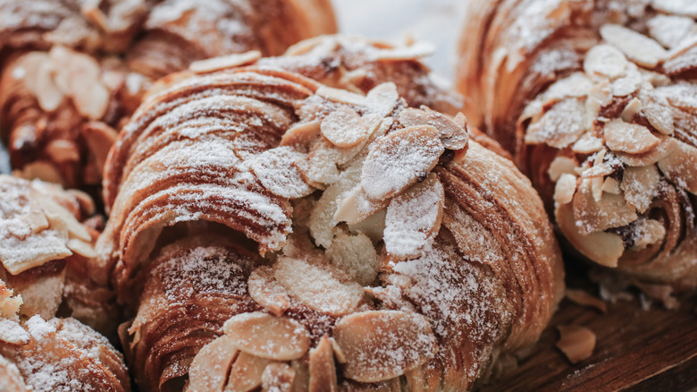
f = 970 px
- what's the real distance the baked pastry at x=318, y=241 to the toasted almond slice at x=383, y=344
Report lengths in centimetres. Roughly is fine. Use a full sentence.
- A string stretched from the baked pastry at x=318, y=241 to the toasted almond slice at x=383, y=344 would measure 3 cm.
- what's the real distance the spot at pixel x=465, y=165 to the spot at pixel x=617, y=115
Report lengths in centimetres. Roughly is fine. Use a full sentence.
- A string stretched from the spot at pixel x=465, y=165 to the spot at pixel x=617, y=115 would measure 4 cm.
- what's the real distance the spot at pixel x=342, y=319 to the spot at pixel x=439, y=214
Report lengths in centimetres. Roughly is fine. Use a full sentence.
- A string stretched from the spot at pixel x=342, y=319 to the spot at pixel x=439, y=214 would measure 3 cm.
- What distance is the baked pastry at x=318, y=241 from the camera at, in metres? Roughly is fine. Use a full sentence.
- The baked pastry at x=318, y=241 lies at roughly 0.20 m from the camera.
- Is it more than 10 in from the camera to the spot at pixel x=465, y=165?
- no
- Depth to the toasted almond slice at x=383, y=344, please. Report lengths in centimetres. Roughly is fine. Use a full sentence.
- Measured from the camera, the toasted almond slice at x=383, y=344 is 19 cm away.
